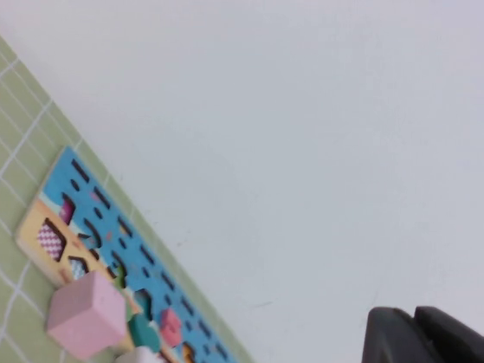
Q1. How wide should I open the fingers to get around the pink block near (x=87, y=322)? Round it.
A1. 5 cm

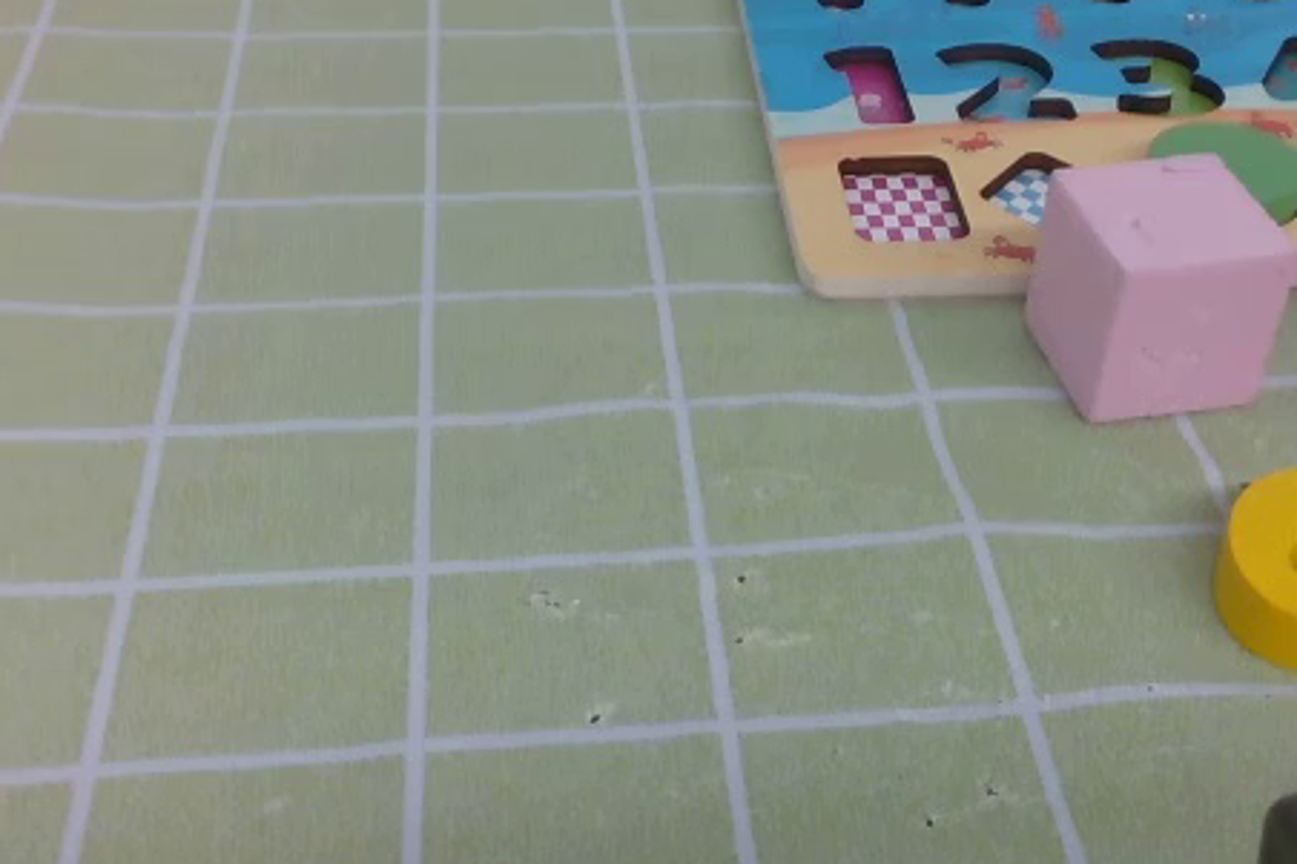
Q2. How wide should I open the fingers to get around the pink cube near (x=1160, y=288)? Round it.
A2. 5 cm

